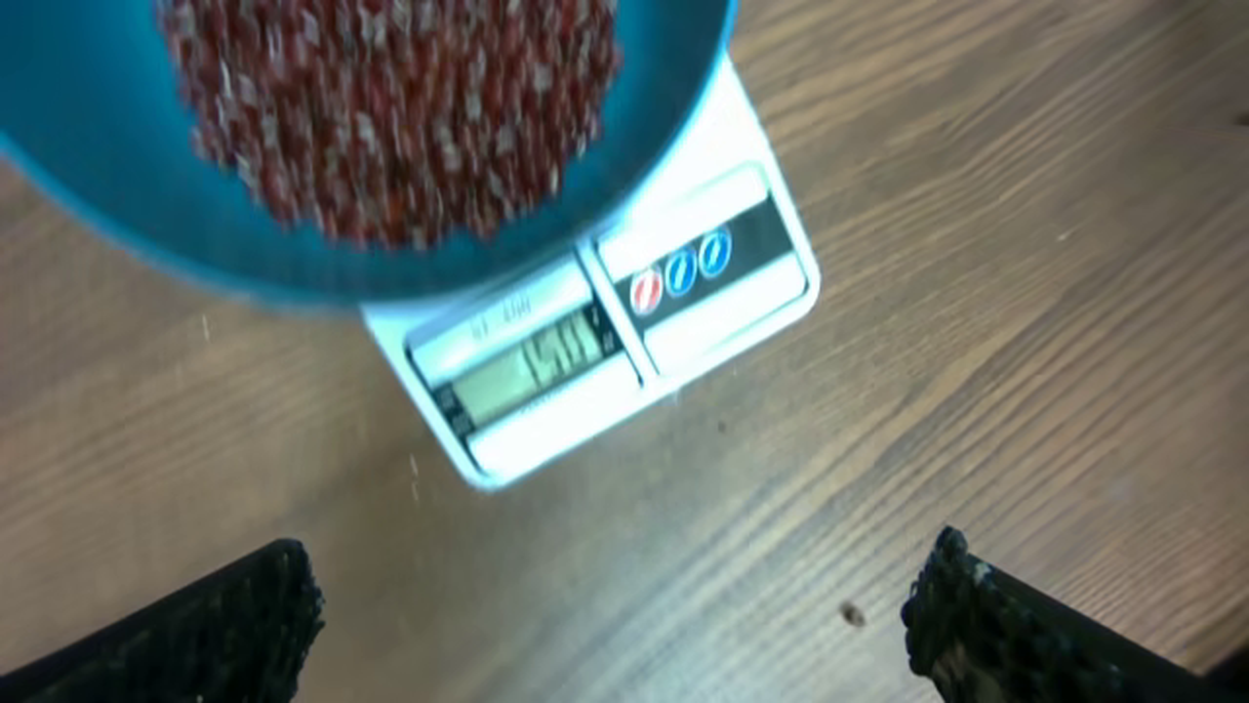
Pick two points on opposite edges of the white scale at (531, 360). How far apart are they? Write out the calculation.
Actual span ≈ 15.2 cm
Opposite edges: (420, 408), (781, 175)
Span in pixels = √((781 − 420)² + (408 − 175)²) = 430 px
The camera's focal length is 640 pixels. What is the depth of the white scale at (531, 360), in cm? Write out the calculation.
Distance from the camera = focal length × actual span ÷ span in pixels = 640 × 15.2 ÷ 430 = 22.6 cm
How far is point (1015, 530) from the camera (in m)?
0.282
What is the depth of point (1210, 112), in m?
0.279
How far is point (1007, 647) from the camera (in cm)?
7.6
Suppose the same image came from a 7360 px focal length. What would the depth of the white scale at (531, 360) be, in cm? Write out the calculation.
Distance from the camera = focal length × actual span ÷ span in pixels = 7360 × 15.2 ÷ 430 = 260.2 cm
